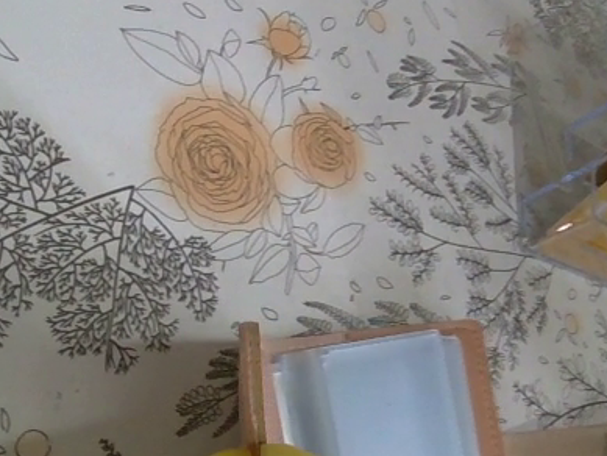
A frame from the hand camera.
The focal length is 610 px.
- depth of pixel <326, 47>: 216mm
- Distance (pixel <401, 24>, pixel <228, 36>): 85mm
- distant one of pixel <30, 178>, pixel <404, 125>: pixel <404, 125>
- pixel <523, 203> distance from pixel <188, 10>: 161mm
